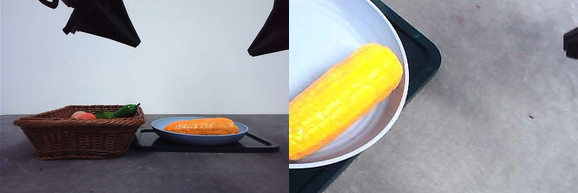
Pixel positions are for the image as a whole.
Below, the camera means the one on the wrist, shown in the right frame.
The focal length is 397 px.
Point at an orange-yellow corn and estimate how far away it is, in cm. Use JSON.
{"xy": [333, 102], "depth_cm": 30.0}
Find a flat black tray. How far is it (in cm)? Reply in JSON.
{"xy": [420, 57], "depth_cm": 40.5}
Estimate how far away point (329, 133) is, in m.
0.30
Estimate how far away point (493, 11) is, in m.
0.48
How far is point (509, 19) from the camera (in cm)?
48.1
